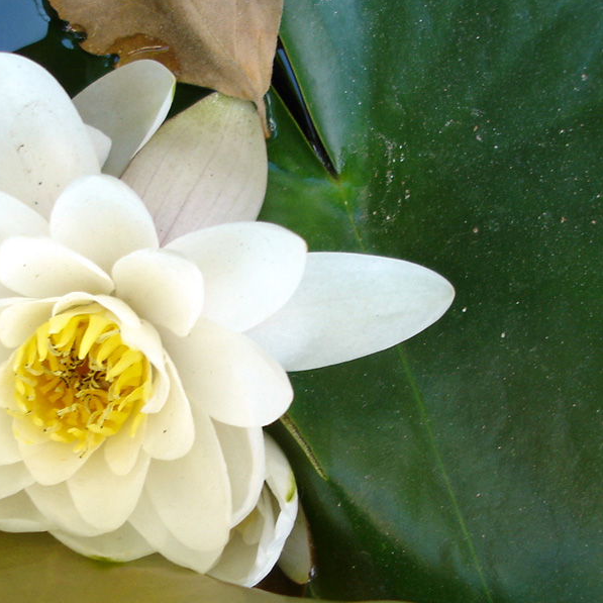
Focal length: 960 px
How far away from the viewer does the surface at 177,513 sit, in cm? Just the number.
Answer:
18.4
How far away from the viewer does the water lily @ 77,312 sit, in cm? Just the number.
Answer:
17.2
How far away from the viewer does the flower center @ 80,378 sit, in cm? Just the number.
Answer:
18.0
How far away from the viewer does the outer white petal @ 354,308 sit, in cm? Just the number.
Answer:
17.7
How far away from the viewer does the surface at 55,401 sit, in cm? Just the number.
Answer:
18.2
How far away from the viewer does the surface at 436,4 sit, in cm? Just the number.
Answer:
19.8
